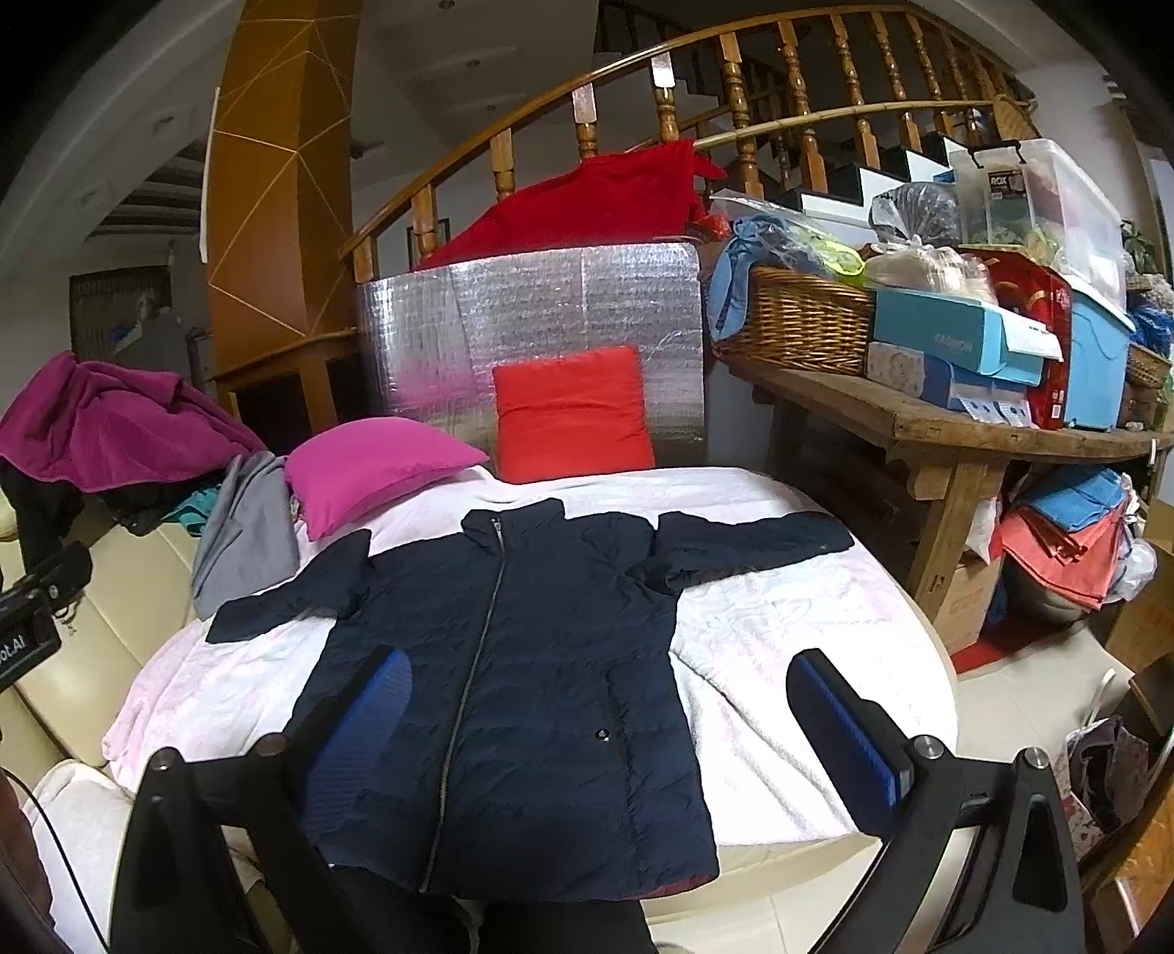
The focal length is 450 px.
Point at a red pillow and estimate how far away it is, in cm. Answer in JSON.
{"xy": [569, 415], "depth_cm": 118.5}
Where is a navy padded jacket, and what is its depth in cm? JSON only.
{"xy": [536, 770], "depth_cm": 37.0}
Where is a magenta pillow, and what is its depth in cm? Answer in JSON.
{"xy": [360, 465], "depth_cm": 82.5}
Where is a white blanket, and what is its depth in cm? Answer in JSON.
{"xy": [752, 637], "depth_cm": 53.4}
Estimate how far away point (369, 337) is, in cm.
119.2
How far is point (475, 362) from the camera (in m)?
1.266
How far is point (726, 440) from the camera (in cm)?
138.7
